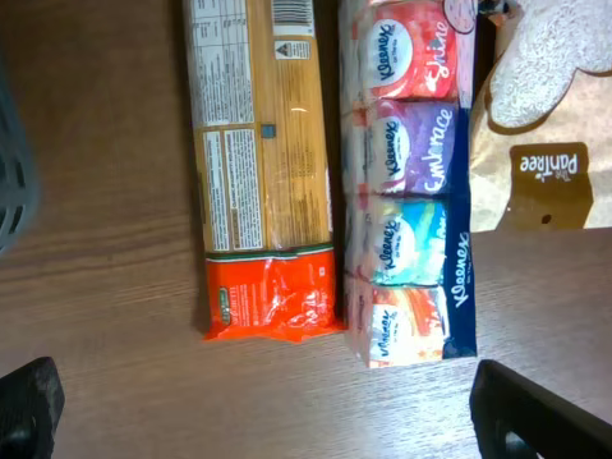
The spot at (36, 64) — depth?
256mm
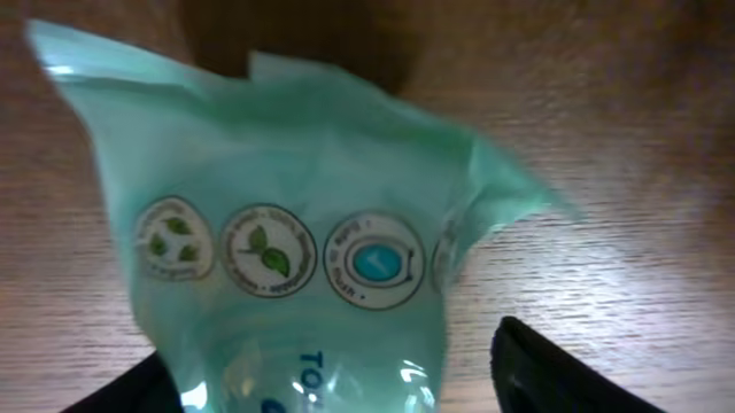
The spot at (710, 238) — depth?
102mm
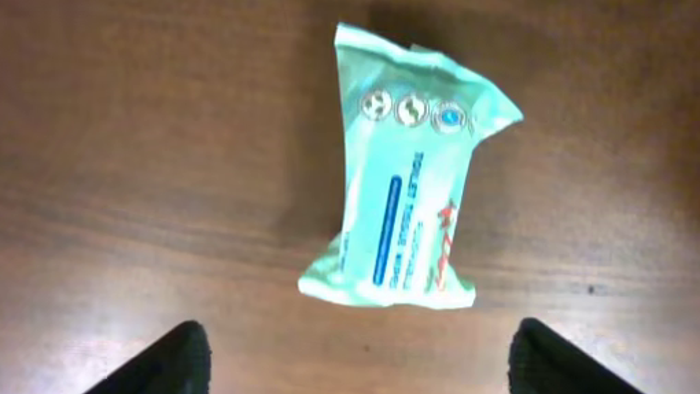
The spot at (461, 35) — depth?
206mm
